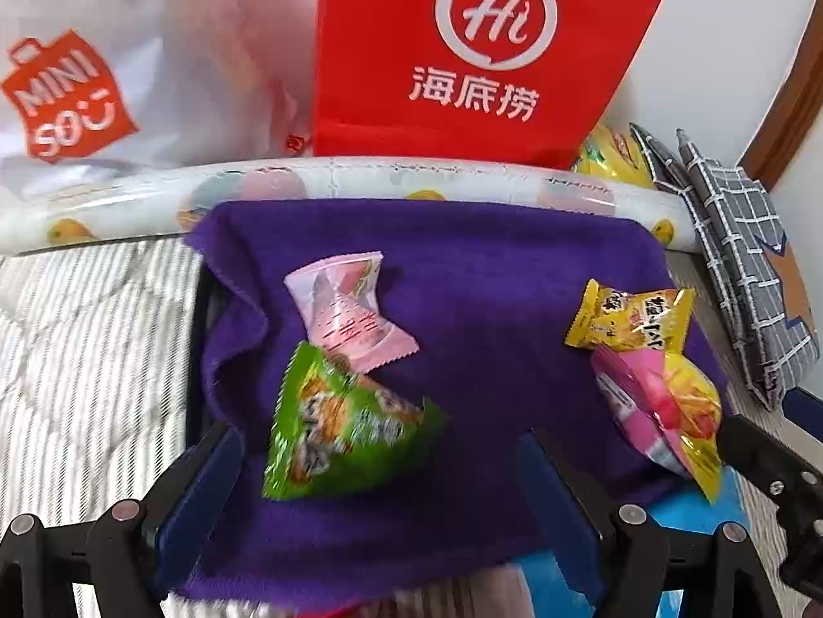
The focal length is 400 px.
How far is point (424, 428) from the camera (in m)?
0.159
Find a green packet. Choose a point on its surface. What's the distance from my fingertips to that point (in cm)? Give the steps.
Where the fingertips would meet: pixel (378, 427), depth ≈ 13.1 cm
Green packet: pixel (344, 433), depth ≈ 15.0 cm
Ahead = object depth - fingertip depth = 15.0 - 13.1 = 1.9 cm
Right of the fingertips ≈ -1.3 cm
Down from the fingertips ≈ 0.8 cm
Distance = √(ahead² + right² + down²) = √(1.9² + (-1.3)² + 0.8²) = 2.4 cm
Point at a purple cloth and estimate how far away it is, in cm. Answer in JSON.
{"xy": [488, 284], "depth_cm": 25.6}
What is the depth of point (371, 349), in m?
0.198
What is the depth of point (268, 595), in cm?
11.9
